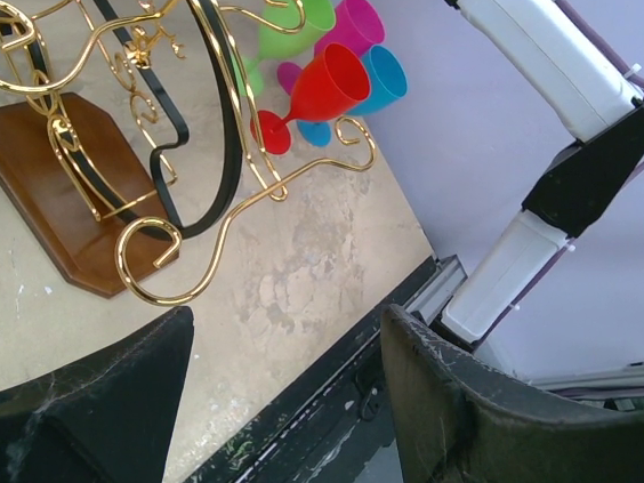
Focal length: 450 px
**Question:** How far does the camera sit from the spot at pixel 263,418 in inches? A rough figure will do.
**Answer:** 21 inches.

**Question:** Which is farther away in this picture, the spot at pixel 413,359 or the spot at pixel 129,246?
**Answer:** The spot at pixel 129,246.

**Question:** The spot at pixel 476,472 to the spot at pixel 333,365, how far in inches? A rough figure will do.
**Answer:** 22 inches.

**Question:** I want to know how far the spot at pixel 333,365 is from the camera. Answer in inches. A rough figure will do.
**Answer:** 24 inches.

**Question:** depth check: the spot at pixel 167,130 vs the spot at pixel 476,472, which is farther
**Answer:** The spot at pixel 167,130.

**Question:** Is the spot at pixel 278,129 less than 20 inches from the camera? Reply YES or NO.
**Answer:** NO.

